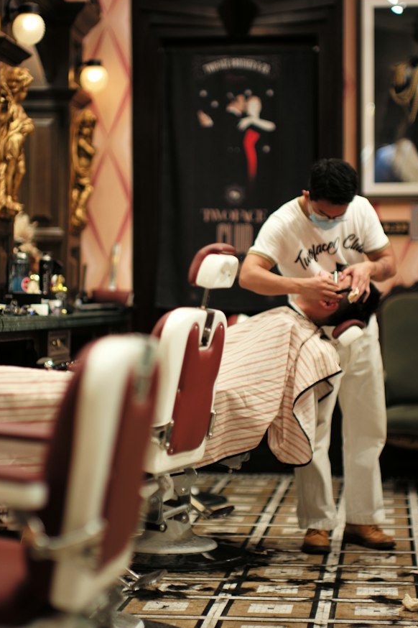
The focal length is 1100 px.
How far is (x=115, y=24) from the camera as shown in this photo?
6.84 meters

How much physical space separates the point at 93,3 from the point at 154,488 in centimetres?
390

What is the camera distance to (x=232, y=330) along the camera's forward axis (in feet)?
14.0

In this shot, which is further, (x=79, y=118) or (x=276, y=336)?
(x=79, y=118)

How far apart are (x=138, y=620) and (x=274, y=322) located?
4.58 feet

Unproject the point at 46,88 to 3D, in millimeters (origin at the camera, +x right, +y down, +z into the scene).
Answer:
(-944, -1311, 6346)

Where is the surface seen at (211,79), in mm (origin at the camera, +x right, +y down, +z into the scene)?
(15, -1448, 6799)

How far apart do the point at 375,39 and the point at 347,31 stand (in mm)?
182

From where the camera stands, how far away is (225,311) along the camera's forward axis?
271 inches

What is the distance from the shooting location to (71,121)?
6.36 metres

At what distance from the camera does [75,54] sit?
21.3 ft

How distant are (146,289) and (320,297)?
280 centimetres

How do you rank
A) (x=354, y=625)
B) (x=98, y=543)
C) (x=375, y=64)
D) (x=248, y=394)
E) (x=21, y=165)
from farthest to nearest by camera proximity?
(x=375, y=64) → (x=21, y=165) → (x=248, y=394) → (x=354, y=625) → (x=98, y=543)

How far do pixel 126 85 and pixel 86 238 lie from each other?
98 centimetres

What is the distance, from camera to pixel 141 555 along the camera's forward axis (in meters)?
4.06

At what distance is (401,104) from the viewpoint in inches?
261

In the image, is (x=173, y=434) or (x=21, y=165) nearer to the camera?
(x=173, y=434)

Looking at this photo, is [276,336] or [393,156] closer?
[276,336]

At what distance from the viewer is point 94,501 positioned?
1.67 meters

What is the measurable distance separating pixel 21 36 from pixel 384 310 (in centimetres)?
259

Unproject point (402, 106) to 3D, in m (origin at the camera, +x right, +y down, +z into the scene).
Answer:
(1.16, -1.24, 6.64)

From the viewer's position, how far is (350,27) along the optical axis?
22.0ft

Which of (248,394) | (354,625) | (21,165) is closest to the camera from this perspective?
(354,625)
